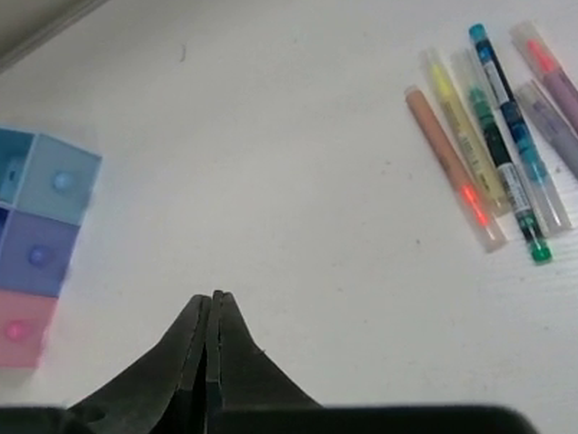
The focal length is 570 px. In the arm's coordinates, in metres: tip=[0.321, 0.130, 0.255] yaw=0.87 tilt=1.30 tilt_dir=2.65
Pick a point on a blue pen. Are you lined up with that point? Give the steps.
Blue pen: pixel (542, 188)
Going straight down, the gripper lands at: (473, 376)
Offset right in the picture: about 0.054 m
Offset up in the picture: about 0.097 m
Picture right, in the arm's axes = (cos(yaw), sin(yaw)) = (cos(0.87), sin(0.87)) = (0.645, 0.764)
Picture up, in the arm's axes = (-sin(yaw), cos(yaw)) = (-0.764, 0.645)
Move = offset right * picture right + offset up * picture up = 0.054 * (0.645, 0.764) + 0.097 * (-0.764, 0.645) = (-0.039, 0.104) m
New position = tip + move = (0.321, 0.130) + (-0.039, 0.104) = (0.282, 0.234) m
Distance to move = sqrt((-0.039)^2 + 0.104^2) = 0.111 m
Lined up (within 0.02 m)? 0.111 >= 0.02, so no
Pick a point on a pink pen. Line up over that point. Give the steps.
Pink pen: pixel (526, 38)
Going straight down, the gripper lands at: (473, 376)
Offset right in the picture: about 0.065 m
Offset up in the picture: about 0.192 m
Picture right, in the arm's axes = (cos(yaw), sin(yaw)) = (cos(0.87), sin(0.87)) = (0.645, 0.764)
Picture up, in the arm's axes = (-sin(yaw), cos(yaw)) = (-0.764, 0.645)
Move = offset right * picture right + offset up * picture up = 0.065 * (0.645, 0.764) + 0.192 * (-0.764, 0.645) = (-0.105, 0.174) m
New position = tip + move = (0.321, 0.130) + (-0.105, 0.174) = (0.216, 0.304) m
Distance to move = sqrt((-0.105)^2 + 0.174^2) = 0.203 m
Lined up already (within 0.02 m)? 0.203 >= 0.02, so no
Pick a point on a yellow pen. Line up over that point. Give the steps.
Yellow pen: pixel (485, 174)
Going straight down, the gripper lands at: (473, 376)
Offset right in the picture: about 0.027 m
Offset up in the picture: about 0.114 m
Picture right, in the arm's axes = (cos(yaw), sin(yaw)) = (cos(0.87), sin(0.87)) = (0.645, 0.764)
Picture up, in the arm's axes = (-sin(yaw), cos(yaw)) = (-0.764, 0.645)
Move = offset right * picture right + offset up * picture up = 0.027 * (0.645, 0.764) + 0.114 * (-0.764, 0.645) = (-0.070, 0.094) m
New position = tip + move = (0.321, 0.130) + (-0.070, 0.094) = (0.251, 0.224) m
Distance to move = sqrt((-0.070)^2 + 0.094^2) = 0.117 m
Lined up already (within 0.02 m)? 0.117 >= 0.02, so no
